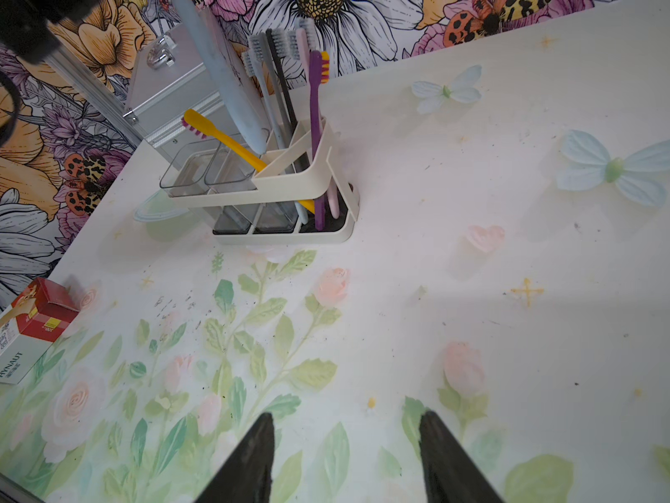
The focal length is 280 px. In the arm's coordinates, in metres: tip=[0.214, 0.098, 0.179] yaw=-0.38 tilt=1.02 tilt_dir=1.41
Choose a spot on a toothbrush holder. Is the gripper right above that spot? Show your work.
Toothbrush holder: pixel (290, 188)
Where the gripper would land: (417, 432)
Gap right in the picture ≈ -0.094 m
Gap up in the picture ≈ 0.207 m
Picture right, in the arm's axes = (cos(yaw), sin(yaw)) = (cos(-0.38), sin(-0.38)) = (0.929, -0.371)
Picture up, in the arm's axes = (-sin(yaw), cos(yaw)) = (0.371, 0.929)
Move = gap right × picture right + gap up × picture up = -0.094 × (0.929, -0.371) + 0.207 × (0.371, 0.929) = (-0.011, 0.227) m
New position = tip + move = (0.214, 0.098) + (-0.011, 0.227) = (0.203, 0.325) m
Length of the move = √((-0.011)² + 0.227²) = 0.227 m
Lined up (within 0.02 m)? 0.227 ≥ 0.02, so no
